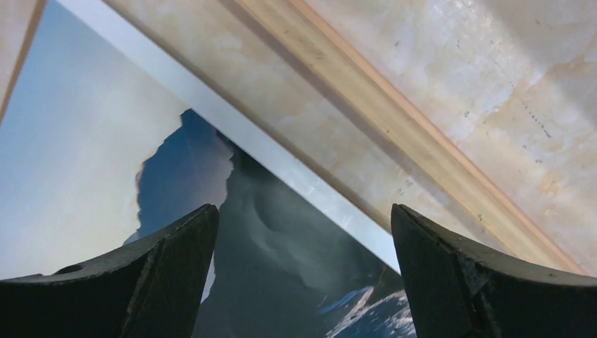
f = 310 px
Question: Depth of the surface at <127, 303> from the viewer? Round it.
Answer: About 7 cm from the camera.

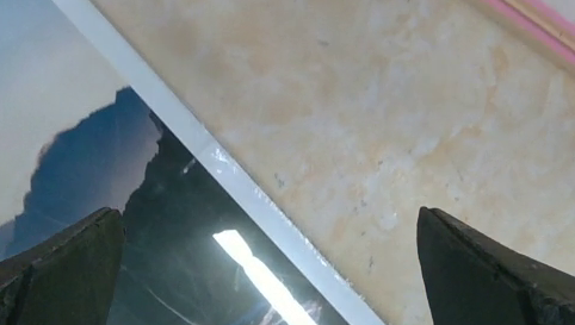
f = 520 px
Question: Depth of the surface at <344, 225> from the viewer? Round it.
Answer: About 33 cm from the camera.

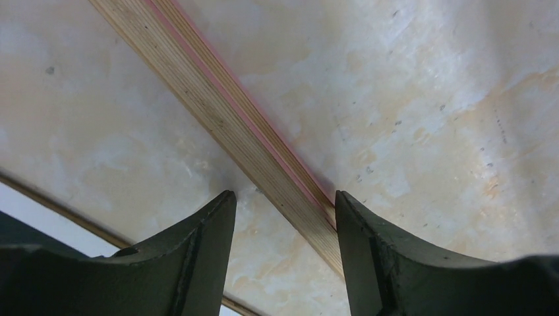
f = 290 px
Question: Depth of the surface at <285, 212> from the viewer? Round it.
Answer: About 16 cm from the camera.

